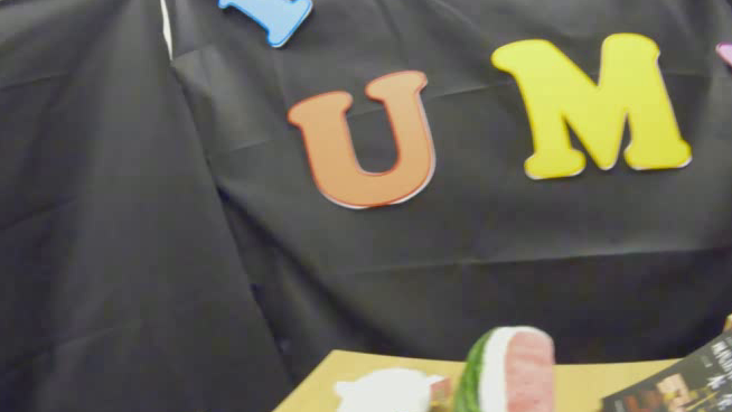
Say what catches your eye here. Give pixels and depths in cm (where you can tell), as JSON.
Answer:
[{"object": "dark booklet", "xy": [682, 402]}, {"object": "white shoe", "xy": [381, 395], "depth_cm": 46.1}, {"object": "watermelon slice", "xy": [515, 391], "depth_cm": 37.5}]

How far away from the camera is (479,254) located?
0.715 m

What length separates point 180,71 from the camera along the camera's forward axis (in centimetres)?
88.8

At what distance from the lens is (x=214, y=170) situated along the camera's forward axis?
93.2 centimetres

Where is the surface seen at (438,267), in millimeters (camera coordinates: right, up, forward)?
(158, -145, 758)

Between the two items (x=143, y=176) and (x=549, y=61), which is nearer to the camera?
(x=549, y=61)

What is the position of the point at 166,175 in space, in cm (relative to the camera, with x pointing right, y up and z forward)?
(-50.7, 10.9, 83.1)

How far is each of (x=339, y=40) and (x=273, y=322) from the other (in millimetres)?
884

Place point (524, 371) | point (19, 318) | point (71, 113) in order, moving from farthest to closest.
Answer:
point (71, 113) → point (19, 318) → point (524, 371)

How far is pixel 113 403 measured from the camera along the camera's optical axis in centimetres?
60.9

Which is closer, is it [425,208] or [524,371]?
[524,371]

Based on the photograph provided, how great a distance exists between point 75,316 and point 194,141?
61.4cm

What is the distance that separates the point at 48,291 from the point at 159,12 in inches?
39.62

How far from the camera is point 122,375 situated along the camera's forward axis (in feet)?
2.133

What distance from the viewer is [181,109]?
88.5 centimetres

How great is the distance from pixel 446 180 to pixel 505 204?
131 mm

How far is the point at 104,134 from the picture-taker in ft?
2.386

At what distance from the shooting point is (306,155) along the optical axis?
2.772ft
